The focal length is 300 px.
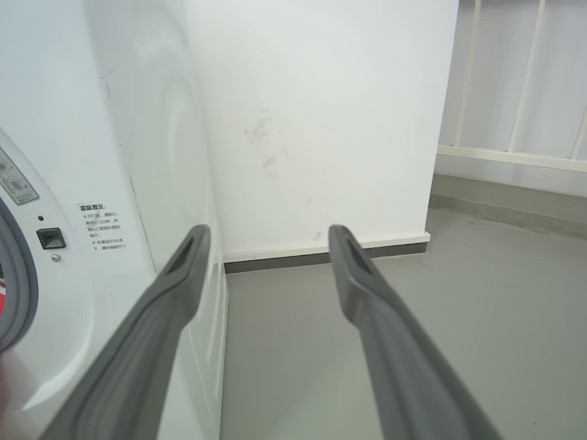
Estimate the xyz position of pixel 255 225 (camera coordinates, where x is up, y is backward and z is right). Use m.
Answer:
(-0.018, -0.972, -0.123)

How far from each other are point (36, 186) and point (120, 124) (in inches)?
4.22

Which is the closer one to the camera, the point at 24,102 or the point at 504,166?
the point at 24,102

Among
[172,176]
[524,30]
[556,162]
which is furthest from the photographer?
[556,162]

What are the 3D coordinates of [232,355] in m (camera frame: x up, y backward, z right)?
(-0.332, -0.731, -0.150)

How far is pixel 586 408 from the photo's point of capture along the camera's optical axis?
0.60m

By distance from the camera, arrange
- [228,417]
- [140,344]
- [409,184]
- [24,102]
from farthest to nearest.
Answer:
1. [409,184]
2. [228,417]
3. [24,102]
4. [140,344]

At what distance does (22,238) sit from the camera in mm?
277

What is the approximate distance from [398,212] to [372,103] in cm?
35.7

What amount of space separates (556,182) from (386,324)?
5.658ft

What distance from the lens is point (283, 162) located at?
89.5 centimetres

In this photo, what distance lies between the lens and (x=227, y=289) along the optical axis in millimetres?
909

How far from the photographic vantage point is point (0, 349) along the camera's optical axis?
33.0cm

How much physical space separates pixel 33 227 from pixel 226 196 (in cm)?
65.5

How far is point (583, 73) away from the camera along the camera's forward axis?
116.4 cm

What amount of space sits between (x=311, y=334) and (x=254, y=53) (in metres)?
0.74

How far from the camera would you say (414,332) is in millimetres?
74

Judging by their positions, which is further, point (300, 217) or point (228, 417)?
point (300, 217)

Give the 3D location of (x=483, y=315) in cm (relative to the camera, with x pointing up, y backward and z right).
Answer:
(-24.9, -83.1, 49.6)

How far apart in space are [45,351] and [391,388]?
44.8 centimetres

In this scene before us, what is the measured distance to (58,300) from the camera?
0.31 m

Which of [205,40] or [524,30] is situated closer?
[205,40]

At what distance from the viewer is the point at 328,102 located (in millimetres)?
841
